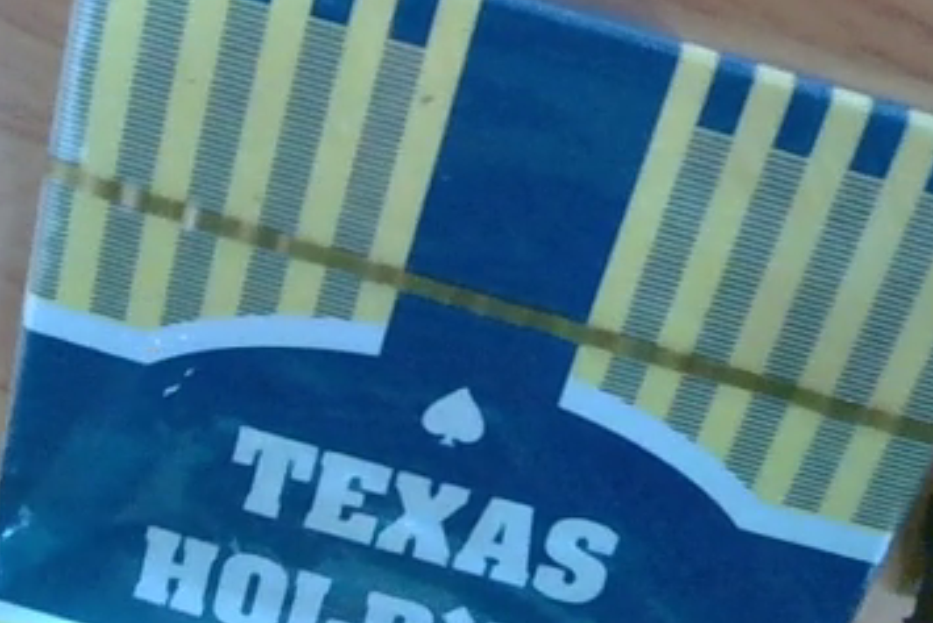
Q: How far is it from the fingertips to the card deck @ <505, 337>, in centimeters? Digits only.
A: 3.5
